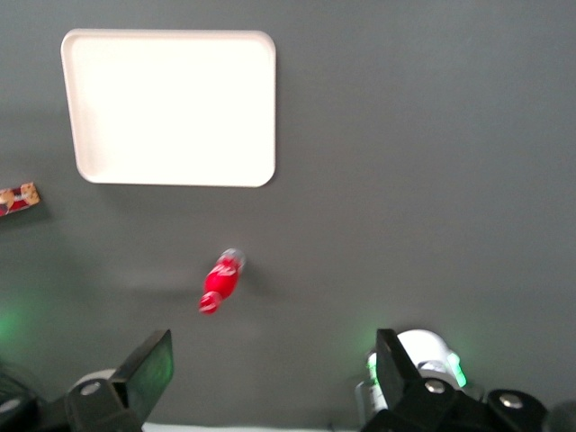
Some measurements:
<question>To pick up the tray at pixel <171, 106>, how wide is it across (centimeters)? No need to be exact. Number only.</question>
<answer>27</answer>
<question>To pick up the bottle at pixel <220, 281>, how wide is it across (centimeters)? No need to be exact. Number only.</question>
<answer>5</answer>
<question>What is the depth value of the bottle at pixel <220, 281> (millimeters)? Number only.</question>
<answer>615</answer>
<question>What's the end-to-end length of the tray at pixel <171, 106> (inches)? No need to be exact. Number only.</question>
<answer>15</answer>
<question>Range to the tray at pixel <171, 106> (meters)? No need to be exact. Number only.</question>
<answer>0.63</answer>
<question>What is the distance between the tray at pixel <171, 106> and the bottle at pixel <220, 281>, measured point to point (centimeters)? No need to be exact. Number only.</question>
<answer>33</answer>
